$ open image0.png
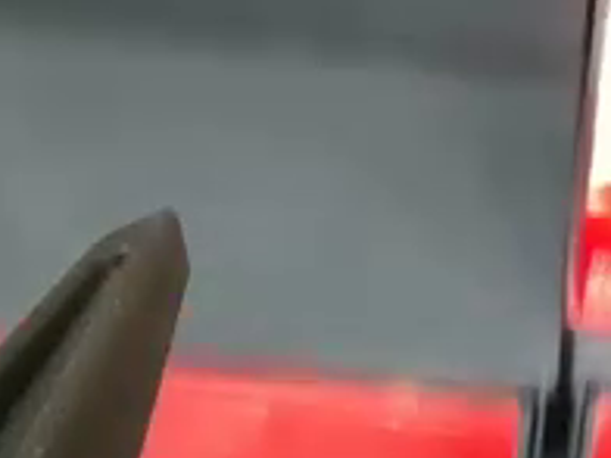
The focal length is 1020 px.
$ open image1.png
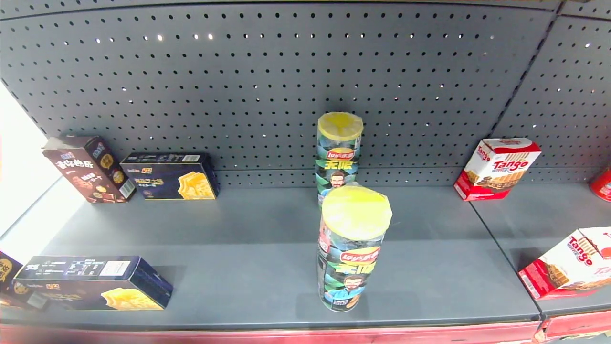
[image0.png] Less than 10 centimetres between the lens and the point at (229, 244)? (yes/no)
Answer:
no
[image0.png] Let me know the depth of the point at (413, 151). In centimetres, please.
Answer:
34.4 centimetres
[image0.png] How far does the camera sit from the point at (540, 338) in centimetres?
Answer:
28.2 centimetres
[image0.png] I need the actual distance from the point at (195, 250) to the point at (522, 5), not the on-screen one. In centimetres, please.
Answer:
16.8 centimetres
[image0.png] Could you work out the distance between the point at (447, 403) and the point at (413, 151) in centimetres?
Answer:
10.0 centimetres
